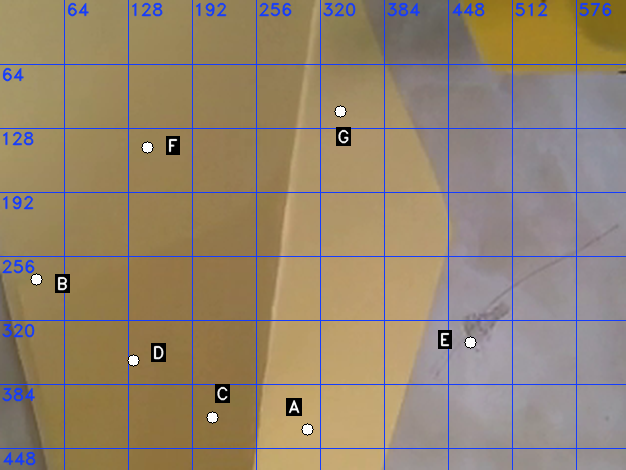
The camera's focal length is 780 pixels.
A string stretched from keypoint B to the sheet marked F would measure 32 mm.
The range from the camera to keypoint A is 132 mm.
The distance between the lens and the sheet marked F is 134 mm.
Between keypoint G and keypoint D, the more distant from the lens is keypoint G.
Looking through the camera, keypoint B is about 116 mm away.
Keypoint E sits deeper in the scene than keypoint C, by 36 mm.
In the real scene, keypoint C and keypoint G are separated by 70 mm, point to point.
